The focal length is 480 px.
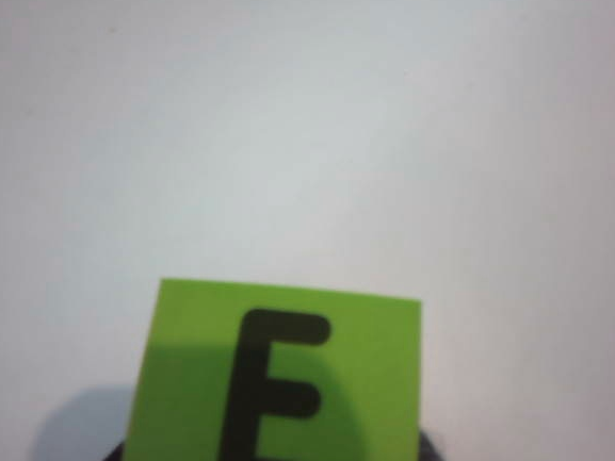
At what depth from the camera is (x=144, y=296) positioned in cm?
20.7

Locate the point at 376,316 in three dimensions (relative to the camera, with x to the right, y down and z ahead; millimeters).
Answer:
(13, 16, 89)

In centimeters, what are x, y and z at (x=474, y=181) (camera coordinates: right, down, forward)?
(8.0, -2.3, 22.9)

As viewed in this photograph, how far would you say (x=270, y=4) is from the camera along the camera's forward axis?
26.6 cm

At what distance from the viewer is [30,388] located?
193mm

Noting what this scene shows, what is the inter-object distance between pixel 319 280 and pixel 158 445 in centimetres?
13.1

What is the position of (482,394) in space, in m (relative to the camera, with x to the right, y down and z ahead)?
(0.071, 0.067, 0.194)

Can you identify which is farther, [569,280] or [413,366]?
[569,280]

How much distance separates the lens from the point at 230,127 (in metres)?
0.238

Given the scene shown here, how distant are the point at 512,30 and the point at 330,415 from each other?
0.254 m

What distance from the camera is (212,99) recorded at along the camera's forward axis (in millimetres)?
243

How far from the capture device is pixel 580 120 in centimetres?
24.2

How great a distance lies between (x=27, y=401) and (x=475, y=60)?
26.0 cm

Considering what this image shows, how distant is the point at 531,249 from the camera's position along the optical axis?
0.217 m

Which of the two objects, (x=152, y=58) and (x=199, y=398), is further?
(x=152, y=58)

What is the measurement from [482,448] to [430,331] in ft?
0.158

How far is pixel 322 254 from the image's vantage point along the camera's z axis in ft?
0.703

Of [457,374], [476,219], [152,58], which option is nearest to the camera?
[457,374]

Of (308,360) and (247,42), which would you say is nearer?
(308,360)

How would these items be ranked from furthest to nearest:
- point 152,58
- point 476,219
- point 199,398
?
point 152,58 → point 476,219 → point 199,398

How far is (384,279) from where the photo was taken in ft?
0.691

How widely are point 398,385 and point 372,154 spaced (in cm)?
16.4

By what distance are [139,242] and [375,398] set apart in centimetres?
16.0
